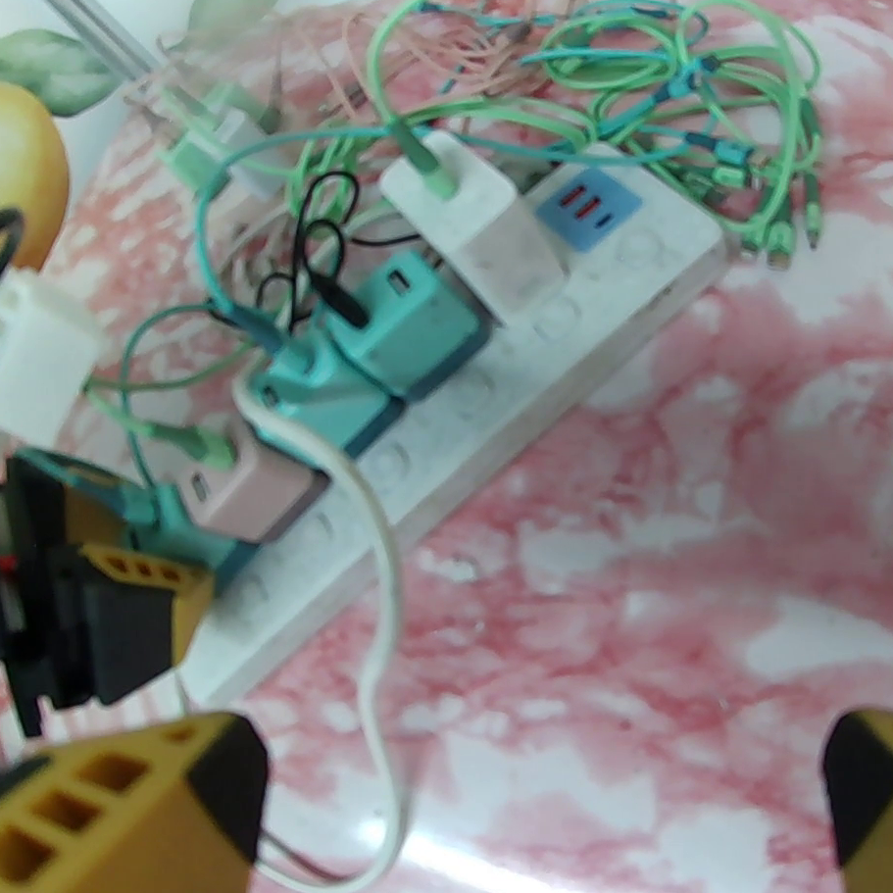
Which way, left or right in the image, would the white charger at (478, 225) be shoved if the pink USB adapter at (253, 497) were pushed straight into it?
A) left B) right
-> B)
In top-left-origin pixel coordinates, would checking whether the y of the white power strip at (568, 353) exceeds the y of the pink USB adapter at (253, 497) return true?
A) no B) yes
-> A)
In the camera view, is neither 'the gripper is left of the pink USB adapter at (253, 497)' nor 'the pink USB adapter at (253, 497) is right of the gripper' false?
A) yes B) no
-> B)
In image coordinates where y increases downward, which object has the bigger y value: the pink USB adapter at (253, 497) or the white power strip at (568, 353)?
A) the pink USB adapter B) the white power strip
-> A)
